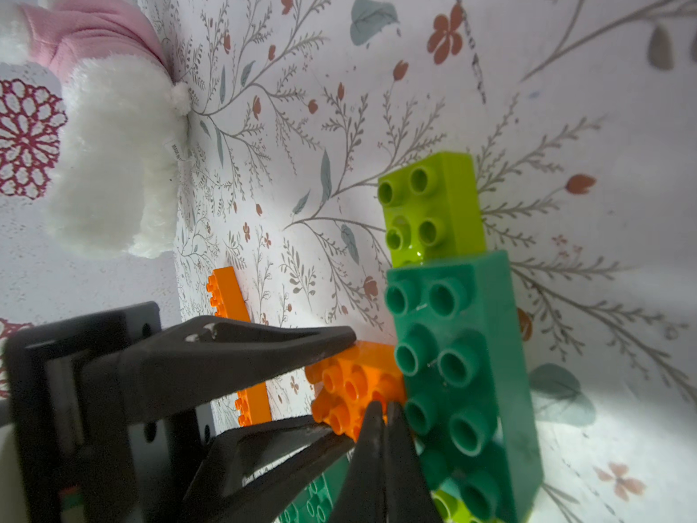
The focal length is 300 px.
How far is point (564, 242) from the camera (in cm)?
9.3
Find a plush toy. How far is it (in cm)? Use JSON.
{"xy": [88, 36], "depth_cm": 29.9}
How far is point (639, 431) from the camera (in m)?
0.09
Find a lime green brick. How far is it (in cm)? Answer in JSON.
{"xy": [429, 193], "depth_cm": 9.1}
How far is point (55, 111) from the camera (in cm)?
50.0
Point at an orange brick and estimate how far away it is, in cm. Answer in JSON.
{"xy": [224, 290], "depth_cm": 30.9}
